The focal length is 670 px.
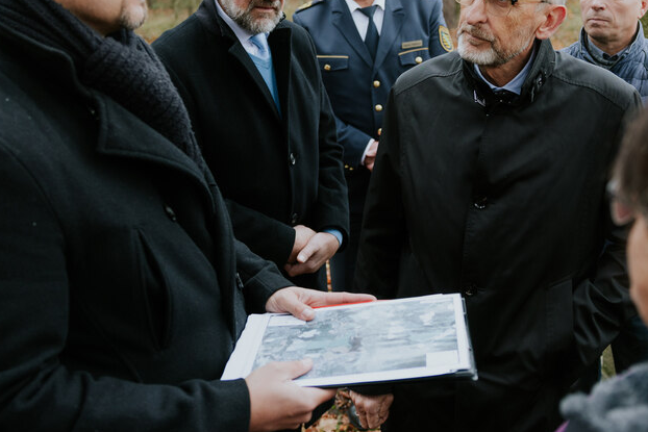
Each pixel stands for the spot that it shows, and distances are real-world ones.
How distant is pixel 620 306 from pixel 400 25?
2.93 meters

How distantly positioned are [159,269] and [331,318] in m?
0.60

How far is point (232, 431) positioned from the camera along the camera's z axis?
161 centimetres

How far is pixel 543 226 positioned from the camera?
2244 millimetres

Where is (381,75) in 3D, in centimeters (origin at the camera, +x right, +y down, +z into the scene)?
(39, -94, 444)

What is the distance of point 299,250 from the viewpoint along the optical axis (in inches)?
123

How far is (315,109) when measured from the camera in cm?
329

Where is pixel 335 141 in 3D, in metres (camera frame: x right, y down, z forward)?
(0.07, -0.40, 3.58)

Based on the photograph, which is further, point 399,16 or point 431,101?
point 399,16

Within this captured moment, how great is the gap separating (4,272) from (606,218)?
185cm

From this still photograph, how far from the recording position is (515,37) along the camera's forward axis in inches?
92.4

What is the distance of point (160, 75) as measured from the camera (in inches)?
69.0

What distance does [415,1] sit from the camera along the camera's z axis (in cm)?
473

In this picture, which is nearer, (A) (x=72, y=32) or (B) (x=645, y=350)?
(A) (x=72, y=32)

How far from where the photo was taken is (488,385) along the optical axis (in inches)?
89.3

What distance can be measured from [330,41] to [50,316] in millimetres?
3442

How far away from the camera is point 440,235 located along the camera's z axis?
2.37 meters

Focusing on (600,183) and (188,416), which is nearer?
(188,416)

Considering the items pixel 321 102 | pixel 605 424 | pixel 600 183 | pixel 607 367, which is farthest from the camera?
pixel 607 367

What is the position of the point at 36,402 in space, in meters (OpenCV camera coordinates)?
(-0.57, 0.37, 1.43)

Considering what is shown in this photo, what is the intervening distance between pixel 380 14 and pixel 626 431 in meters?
4.19

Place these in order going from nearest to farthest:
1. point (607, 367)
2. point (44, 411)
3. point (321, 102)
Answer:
point (44, 411) → point (321, 102) → point (607, 367)

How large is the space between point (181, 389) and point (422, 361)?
57 cm
